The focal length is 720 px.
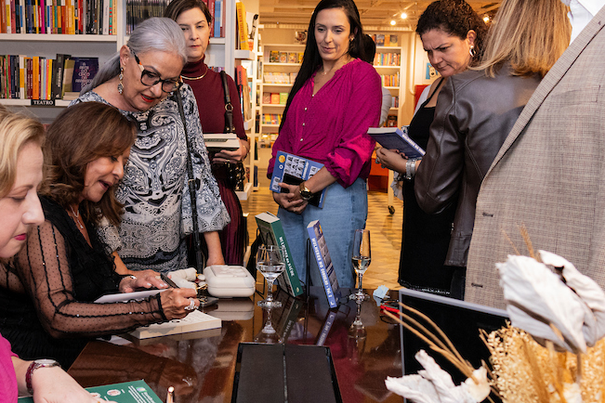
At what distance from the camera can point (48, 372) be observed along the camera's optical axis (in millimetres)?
1363

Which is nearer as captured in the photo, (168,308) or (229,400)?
(229,400)

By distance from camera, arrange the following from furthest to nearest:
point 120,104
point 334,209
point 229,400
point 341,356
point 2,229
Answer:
point 334,209, point 120,104, point 341,356, point 229,400, point 2,229

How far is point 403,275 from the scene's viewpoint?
2987mm

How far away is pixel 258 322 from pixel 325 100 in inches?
62.4

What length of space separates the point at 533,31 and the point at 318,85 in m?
1.43

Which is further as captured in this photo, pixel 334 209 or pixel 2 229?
pixel 334 209

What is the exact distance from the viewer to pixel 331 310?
85.9 inches

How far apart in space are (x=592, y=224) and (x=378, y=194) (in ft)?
39.7

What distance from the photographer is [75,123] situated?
207 centimetres

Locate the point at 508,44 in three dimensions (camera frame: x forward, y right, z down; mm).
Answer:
(2187, 600, -463)

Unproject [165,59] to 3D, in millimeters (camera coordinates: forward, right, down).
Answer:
(2533, -491, -508)

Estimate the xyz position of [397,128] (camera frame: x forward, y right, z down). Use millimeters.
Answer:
(2961, 378, -295)

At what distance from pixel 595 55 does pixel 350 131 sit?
186 cm

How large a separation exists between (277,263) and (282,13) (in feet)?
44.1

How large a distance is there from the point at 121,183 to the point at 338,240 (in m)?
1.14

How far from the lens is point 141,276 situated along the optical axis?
2.16 m

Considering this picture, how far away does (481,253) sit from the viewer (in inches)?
69.2

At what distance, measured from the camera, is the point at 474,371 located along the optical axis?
32.3 inches

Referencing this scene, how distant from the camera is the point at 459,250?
2379mm

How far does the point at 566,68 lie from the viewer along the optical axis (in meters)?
1.54

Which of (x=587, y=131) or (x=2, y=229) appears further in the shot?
(x=587, y=131)

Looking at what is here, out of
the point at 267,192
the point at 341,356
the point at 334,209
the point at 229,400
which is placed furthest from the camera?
the point at 267,192
